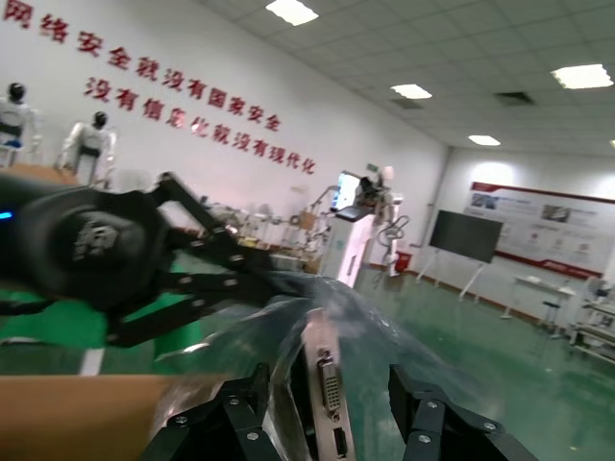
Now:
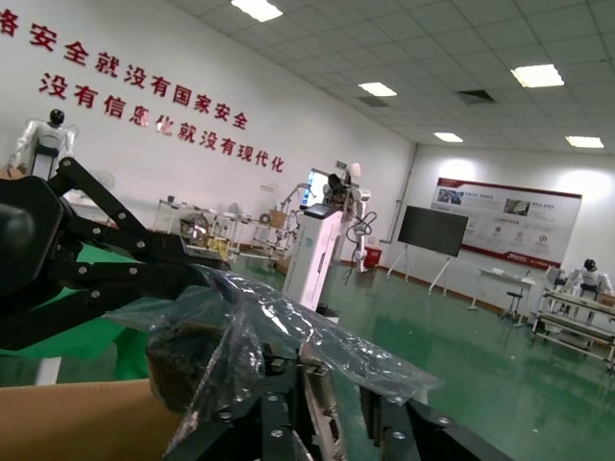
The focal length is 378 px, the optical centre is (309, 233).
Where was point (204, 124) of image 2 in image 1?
[237, 126]
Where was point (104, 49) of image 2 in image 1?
[145, 54]
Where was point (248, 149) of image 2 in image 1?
[280, 151]
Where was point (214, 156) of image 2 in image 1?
[246, 157]
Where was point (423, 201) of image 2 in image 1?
[456, 205]
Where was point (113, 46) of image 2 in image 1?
[155, 51]
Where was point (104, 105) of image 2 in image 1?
[143, 107]
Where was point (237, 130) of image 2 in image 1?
[270, 131]
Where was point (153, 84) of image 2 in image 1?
[190, 87]
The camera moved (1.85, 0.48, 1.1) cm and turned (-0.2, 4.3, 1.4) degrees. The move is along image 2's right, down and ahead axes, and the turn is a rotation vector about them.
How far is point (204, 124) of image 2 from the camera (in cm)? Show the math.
In image 1: (237, 126)
Lens distortion: small
With the camera's turn undone = (237, 126) rotated by (0.2, -4.3, -1.4) degrees = (204, 125)
Parallax in y = 125 - 124 = 1 px, too small to triangulate
Depth ~ 593.7 cm
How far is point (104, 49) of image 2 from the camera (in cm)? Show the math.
In image 1: (145, 54)
Lens distortion: small
With the camera's turn undone = (145, 54) rotated by (0.2, -4.3, -1.4) degrees = (105, 50)
Parallax in x = 105 - 104 = 1 px, too small to triangulate
Depth ~ 497.7 cm
